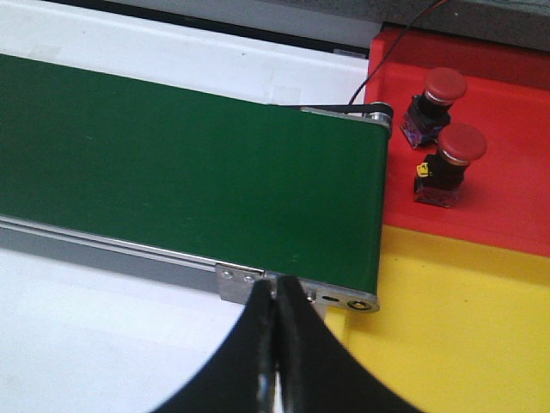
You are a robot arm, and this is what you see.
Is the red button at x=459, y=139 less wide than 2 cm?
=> no
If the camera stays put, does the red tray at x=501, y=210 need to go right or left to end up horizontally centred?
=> left
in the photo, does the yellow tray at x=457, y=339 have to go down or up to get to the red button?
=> up
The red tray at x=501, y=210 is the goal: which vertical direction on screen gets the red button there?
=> down
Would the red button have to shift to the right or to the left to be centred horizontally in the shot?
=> left
